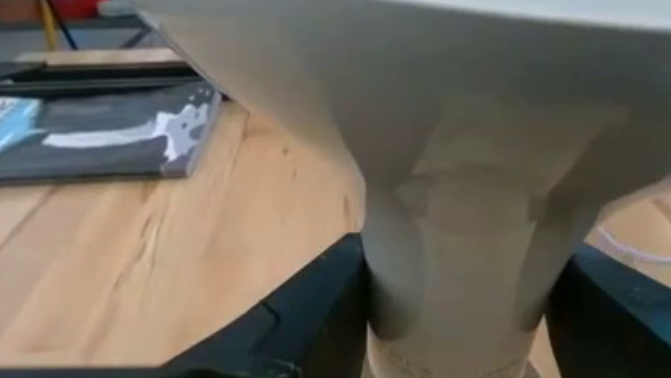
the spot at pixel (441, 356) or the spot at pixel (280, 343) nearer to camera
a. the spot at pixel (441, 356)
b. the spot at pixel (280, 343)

b.

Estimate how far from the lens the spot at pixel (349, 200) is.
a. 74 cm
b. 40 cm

b.

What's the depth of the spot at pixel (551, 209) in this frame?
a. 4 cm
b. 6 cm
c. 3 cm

b.

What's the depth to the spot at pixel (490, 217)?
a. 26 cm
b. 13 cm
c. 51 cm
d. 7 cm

d.

